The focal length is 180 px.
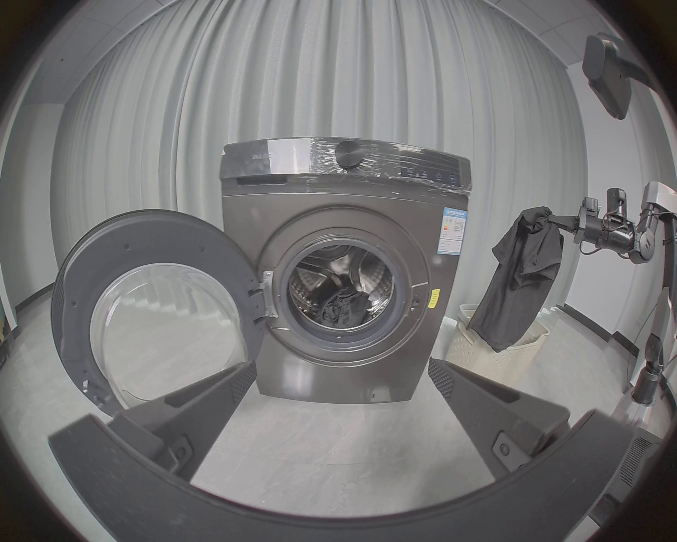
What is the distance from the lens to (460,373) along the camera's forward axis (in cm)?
7.0

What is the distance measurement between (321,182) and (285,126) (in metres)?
0.711

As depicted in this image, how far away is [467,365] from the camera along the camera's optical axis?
1.821 ft

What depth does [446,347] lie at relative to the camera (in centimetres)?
91.1

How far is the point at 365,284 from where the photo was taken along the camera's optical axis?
74.4 centimetres

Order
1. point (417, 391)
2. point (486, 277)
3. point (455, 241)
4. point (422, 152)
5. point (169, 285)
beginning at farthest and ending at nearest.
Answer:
point (486, 277), point (417, 391), point (455, 241), point (422, 152), point (169, 285)

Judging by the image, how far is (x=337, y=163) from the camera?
0.344m

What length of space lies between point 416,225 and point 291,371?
56.6 centimetres

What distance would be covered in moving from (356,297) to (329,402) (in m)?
0.415

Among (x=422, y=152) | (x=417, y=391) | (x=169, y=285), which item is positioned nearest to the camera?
(x=169, y=285)

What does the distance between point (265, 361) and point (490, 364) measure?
777mm

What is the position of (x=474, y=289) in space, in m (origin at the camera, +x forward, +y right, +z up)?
(1.073, 0.934, -0.130)

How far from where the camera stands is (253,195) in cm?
37.3

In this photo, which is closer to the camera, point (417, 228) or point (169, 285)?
point (169, 285)

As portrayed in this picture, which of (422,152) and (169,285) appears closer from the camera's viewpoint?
(169,285)

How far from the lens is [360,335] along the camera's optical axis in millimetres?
534

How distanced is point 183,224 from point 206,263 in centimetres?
8.1

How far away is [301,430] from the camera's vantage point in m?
0.501

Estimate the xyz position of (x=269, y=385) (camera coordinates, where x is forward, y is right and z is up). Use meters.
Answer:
(0.579, -0.253, -0.425)

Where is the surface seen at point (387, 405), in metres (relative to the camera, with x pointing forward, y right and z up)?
(0.607, 0.194, -0.535)

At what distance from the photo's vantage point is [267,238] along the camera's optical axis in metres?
0.408

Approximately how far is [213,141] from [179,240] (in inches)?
35.54
